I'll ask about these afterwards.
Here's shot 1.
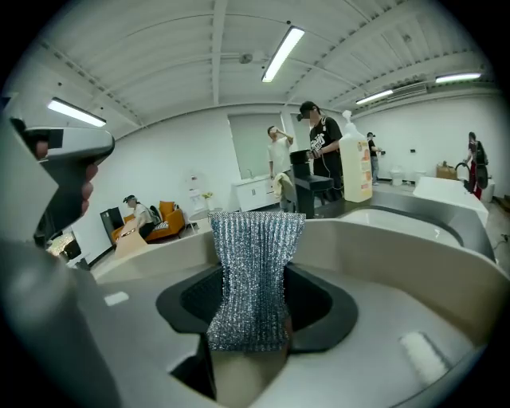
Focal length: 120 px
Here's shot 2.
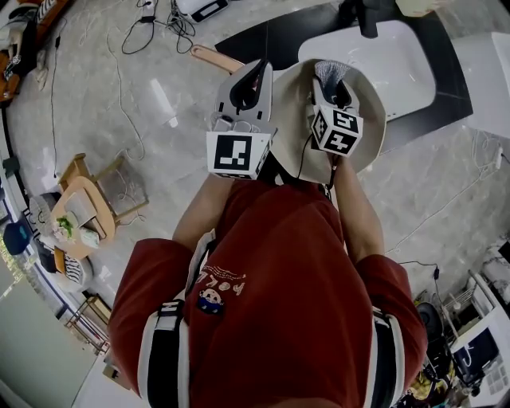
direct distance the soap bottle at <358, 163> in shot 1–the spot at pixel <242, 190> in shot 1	2.28 m
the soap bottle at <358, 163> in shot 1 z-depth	0.29 m
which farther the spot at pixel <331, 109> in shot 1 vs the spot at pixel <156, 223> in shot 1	the spot at pixel <331, 109> in shot 1
